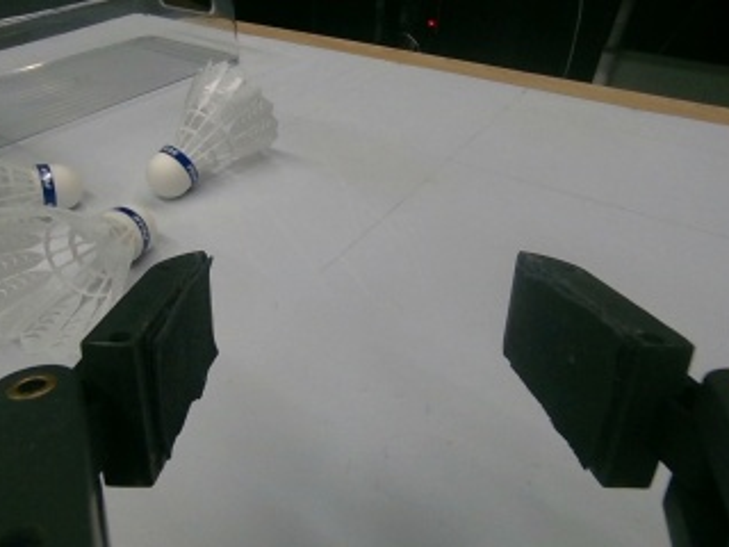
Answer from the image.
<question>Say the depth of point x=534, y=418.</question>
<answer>17.3cm</answer>
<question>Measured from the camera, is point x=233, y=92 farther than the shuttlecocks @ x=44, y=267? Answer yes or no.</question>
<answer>Yes</answer>
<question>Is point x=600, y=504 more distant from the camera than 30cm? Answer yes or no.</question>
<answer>No</answer>
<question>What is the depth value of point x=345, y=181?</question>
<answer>29.2cm</answer>
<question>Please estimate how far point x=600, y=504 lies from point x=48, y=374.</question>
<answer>15.1cm</answer>
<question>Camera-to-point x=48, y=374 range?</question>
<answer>6.5cm</answer>
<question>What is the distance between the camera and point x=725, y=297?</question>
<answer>22.3cm</answer>
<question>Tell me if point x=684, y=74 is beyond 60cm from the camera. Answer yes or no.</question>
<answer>Yes</answer>
